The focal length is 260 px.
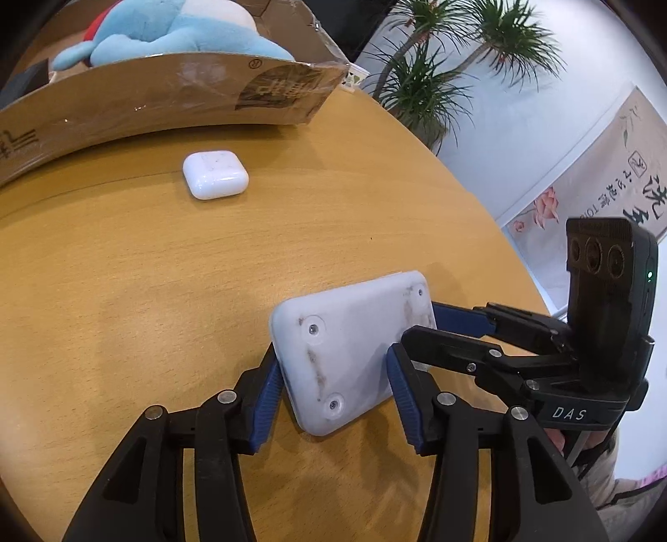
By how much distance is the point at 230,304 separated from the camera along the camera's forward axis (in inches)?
5.42

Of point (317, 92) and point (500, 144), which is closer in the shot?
point (317, 92)

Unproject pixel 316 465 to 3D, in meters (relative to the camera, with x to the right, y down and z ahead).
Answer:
(-0.009, 0.096, 0.110)

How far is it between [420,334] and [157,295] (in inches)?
5.74

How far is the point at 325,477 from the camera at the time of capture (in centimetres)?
10.8

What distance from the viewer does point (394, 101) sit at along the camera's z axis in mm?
1157

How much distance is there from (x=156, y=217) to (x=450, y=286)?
0.881 ft

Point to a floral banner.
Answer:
(591,175)

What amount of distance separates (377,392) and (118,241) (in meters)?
0.177

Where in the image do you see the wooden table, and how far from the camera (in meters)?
(146,292), 0.115 meters

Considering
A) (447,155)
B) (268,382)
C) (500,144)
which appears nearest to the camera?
(268,382)

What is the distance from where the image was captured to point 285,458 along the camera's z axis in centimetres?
10.6

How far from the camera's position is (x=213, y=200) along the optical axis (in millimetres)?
168

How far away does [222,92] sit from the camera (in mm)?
132

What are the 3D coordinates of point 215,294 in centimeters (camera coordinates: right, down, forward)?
(-6.7, 0.7, 13.6)

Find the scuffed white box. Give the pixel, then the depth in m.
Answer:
[354,350], 0.117 m

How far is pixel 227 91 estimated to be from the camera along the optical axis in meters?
0.134

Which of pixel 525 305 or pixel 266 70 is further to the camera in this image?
pixel 525 305

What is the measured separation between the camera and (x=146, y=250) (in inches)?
4.92

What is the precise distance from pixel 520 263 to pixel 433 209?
0.981 ft
